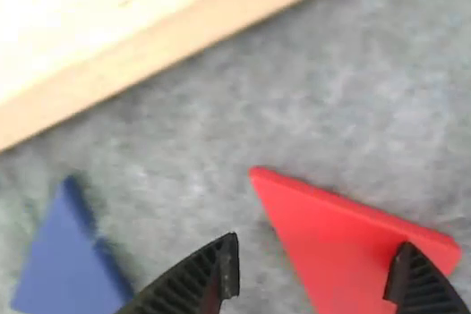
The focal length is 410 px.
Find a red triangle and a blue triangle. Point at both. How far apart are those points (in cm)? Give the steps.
Red triangle: at (351, 269), depth ~ 13.3 cm
Blue triangle: at (63, 263), depth ~ 13.3 cm
Difference across the image ~ 9.4 cm
Depth difference = 13.3 - 13.3 = 0.0 cm
Distance = sqrt(difference across the image**2 + depth difference**2) = sqrt(9.4**2 + 0.0**2) = 9.4 cm
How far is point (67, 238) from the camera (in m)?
0.129
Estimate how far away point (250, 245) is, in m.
0.140
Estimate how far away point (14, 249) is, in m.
0.141
